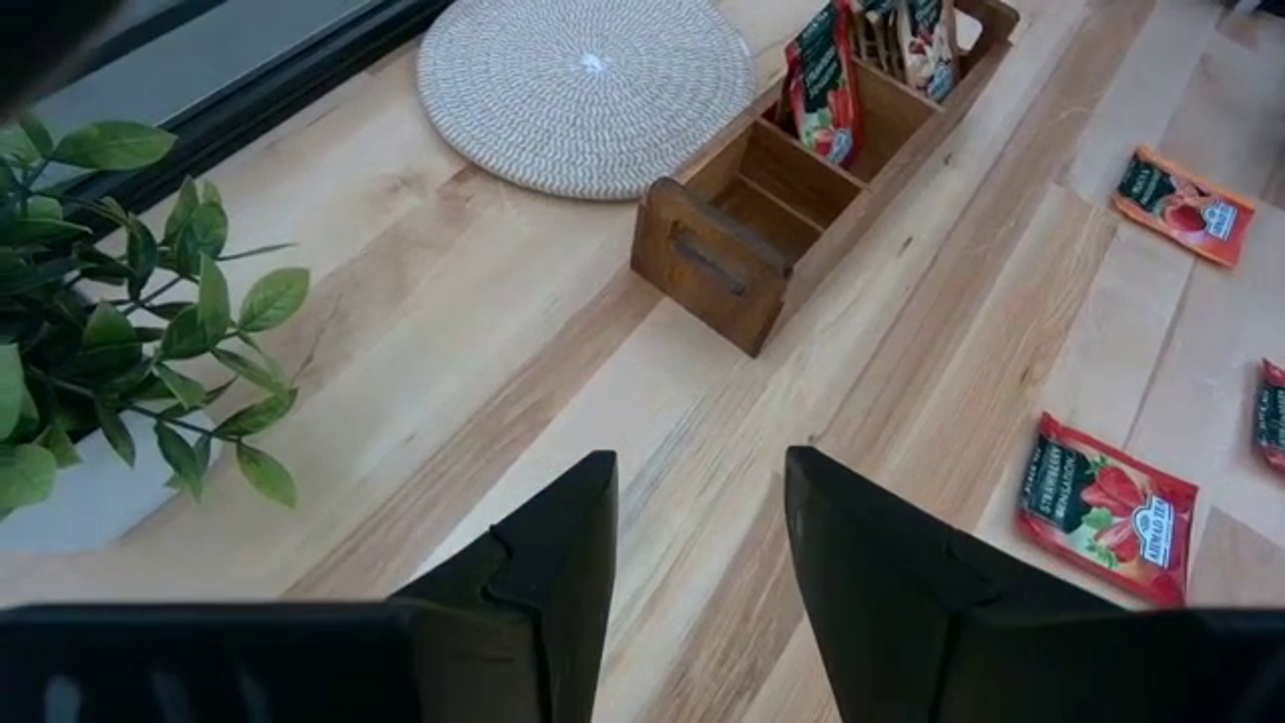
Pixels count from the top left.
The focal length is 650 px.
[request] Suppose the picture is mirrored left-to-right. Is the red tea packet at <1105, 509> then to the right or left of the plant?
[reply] left
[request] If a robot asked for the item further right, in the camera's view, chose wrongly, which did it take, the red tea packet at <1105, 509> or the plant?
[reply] the plant
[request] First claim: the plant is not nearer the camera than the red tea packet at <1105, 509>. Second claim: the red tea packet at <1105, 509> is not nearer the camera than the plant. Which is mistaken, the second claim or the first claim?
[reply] the first claim
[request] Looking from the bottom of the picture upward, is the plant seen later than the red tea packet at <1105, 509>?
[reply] yes
